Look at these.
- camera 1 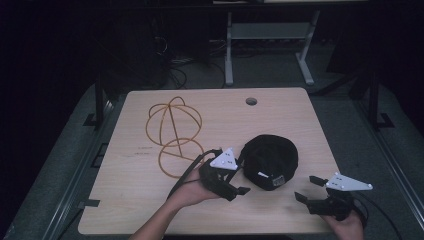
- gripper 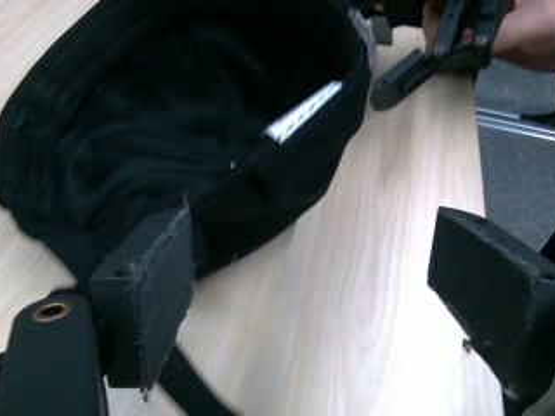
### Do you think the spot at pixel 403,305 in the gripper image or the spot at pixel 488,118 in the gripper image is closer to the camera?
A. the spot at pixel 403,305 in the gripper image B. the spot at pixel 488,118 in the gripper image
A.

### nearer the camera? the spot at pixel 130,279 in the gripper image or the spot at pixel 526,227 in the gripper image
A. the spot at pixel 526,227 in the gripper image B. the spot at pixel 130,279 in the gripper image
B.

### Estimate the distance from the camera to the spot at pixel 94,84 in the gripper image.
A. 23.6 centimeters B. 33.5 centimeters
A.

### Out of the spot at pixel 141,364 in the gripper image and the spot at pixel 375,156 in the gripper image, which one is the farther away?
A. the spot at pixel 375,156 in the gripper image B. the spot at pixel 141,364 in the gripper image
A.

